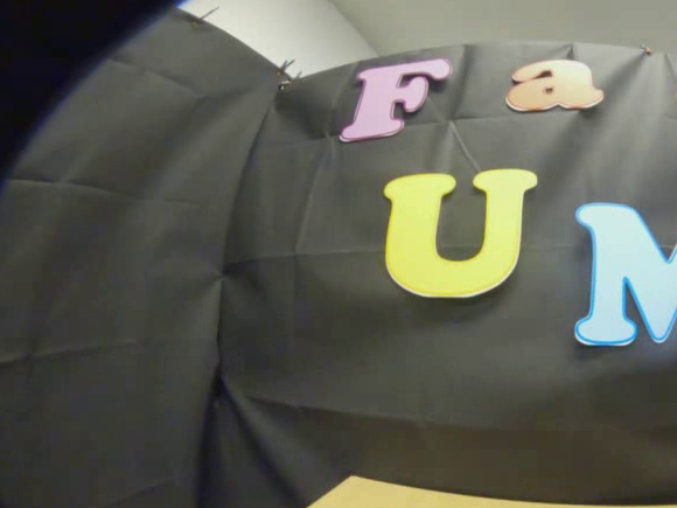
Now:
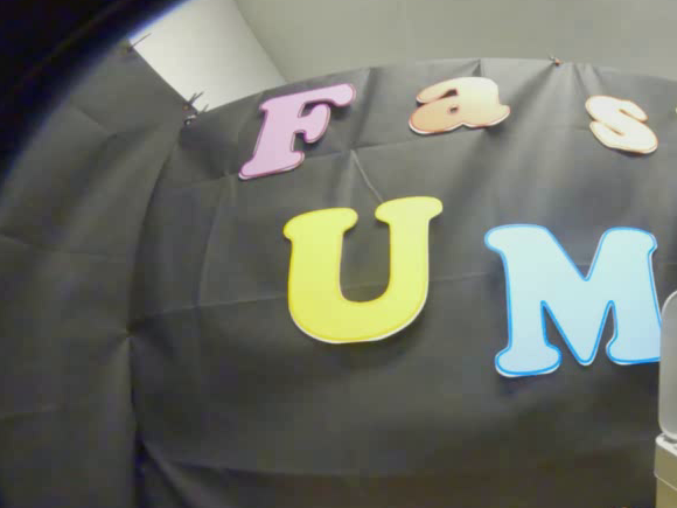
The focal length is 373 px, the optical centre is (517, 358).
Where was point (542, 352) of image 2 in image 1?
[619, 325]
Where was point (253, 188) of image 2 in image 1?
[354, 150]
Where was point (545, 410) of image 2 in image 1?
[615, 379]
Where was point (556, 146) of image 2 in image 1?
[647, 132]
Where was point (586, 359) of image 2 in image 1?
[660, 336]
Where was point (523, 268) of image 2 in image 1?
[610, 244]
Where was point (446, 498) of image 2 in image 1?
[511, 452]
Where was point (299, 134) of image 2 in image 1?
[398, 104]
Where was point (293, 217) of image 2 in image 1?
[394, 179]
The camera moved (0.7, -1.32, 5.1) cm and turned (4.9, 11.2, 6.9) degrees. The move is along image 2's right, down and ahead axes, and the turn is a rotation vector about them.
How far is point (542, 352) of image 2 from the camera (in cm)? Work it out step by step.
In image 1: (619, 325)
Lens distortion: small
Without the rotation = (619, 325) rotated by (-4.9, -11.2, -6.9) degrees = (541, 350)
Shift in y = 350 − 352 = -2 px, too small to triangulate
Depth ≈ 73.0 cm
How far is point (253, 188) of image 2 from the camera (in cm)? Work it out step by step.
In image 1: (354, 150)
Lens distortion: too large to triangulate
Depth ≈ 64.4 cm
